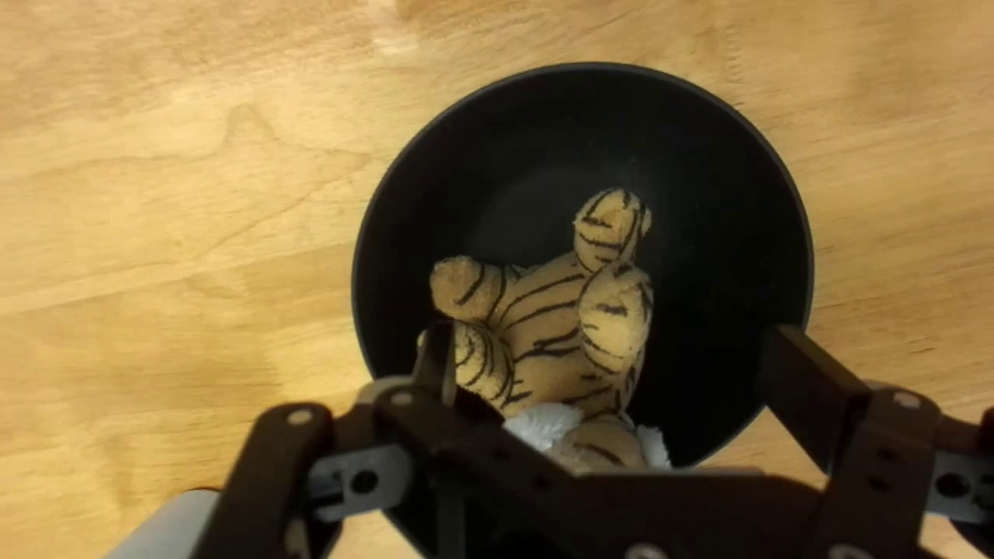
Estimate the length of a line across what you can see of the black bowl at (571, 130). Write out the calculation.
True size ~ 15.5 cm
Opposite edges: (379, 184), (808, 309)
Size in the image = sqrt((808 - 379)**2 + (309 - 184)**2) = 447 px
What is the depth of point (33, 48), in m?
0.252
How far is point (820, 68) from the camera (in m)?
0.249
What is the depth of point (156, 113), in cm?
26.0
